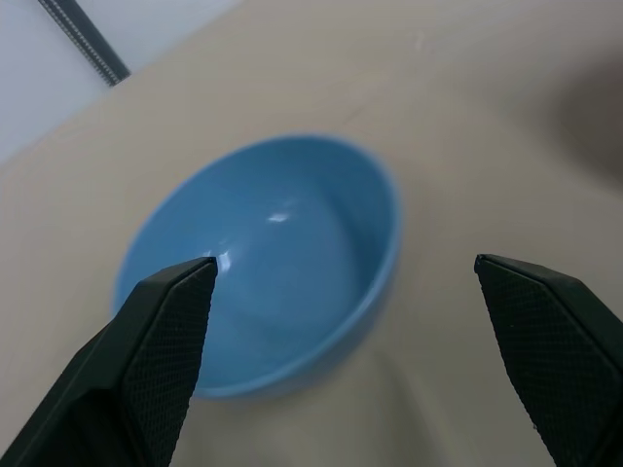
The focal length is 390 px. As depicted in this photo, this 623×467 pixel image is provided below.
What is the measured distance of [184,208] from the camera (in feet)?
0.710

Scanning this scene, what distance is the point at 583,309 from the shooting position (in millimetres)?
67

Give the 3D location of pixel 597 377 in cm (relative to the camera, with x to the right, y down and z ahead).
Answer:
(4.6, 2.3, 6.1)

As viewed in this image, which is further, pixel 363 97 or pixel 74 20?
pixel 74 20

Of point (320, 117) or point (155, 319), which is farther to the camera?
point (320, 117)

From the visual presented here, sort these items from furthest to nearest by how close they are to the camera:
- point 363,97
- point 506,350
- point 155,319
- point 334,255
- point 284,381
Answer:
point 363,97 → point 334,255 → point 284,381 → point 506,350 → point 155,319

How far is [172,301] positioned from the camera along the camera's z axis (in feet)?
0.239

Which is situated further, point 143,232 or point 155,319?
point 143,232

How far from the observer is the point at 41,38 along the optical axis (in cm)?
63.0

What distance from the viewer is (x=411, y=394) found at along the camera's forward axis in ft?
0.464

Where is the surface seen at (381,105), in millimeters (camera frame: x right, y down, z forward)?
(47, -88, 260)

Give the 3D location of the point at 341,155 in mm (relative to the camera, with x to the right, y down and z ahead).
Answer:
(15, -40, 194)

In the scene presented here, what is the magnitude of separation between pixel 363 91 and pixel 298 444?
0.761 ft

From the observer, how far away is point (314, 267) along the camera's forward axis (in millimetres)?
196

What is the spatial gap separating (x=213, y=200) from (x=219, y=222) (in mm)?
13

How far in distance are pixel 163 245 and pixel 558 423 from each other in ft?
0.617

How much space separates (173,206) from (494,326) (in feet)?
0.576

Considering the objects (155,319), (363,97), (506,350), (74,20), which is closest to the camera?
(155,319)

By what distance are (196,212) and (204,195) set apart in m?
0.011

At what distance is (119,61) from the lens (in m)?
0.691

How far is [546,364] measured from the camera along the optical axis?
2.87 inches

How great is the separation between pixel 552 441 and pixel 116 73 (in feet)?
2.611

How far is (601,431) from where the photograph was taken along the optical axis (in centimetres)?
6.1
